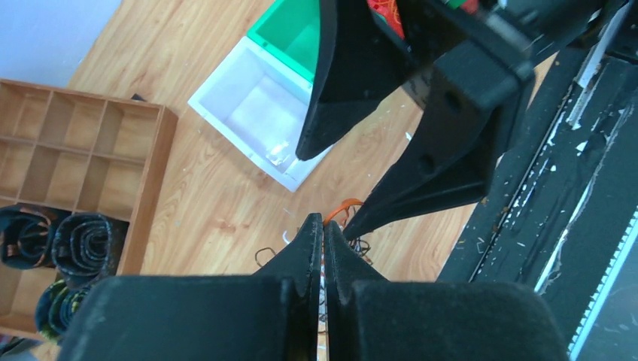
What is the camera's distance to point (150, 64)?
1.822ft

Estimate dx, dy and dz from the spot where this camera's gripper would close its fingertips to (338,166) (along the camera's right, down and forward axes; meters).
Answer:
(0.019, -0.043, 0.308)

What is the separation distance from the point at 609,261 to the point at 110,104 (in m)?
0.694

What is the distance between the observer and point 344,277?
0.081 metres

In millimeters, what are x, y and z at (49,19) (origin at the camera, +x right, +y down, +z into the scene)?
(-445, -265, 519)

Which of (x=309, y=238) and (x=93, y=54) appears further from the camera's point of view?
(x=93, y=54)

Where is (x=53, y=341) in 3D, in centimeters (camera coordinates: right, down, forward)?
(-34.3, 19.8, 40.6)

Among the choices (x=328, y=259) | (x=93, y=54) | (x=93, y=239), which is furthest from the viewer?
(x=93, y=54)

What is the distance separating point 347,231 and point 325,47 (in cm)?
9.4

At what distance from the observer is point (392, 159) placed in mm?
445

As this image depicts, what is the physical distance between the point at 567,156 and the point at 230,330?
19.25 inches

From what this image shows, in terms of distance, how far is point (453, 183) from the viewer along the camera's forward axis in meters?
0.153

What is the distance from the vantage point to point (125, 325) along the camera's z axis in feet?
0.103

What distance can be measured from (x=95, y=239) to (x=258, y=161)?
0.273 metres

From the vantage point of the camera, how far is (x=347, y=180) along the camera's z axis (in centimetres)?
45.1

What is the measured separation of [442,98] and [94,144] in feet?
1.717

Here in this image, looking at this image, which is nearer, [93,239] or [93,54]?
[93,239]

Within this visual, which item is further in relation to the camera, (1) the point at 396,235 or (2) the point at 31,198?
(2) the point at 31,198

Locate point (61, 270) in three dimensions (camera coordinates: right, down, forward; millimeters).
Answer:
(-346, 114, 421)

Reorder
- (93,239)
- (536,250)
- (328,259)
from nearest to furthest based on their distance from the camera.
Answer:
(328,259), (536,250), (93,239)

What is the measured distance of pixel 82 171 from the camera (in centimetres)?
50.4

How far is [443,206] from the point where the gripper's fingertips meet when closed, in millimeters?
69

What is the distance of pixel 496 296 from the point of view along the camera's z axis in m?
0.034

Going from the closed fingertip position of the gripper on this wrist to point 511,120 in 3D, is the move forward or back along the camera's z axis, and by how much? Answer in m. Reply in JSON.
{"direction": "back", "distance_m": 0.048}

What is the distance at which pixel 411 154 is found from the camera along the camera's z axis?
0.426 ft

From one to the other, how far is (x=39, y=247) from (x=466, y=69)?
56.7cm

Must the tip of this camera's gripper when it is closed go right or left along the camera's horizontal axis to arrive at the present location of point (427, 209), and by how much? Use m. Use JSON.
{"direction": "right", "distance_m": 0.056}
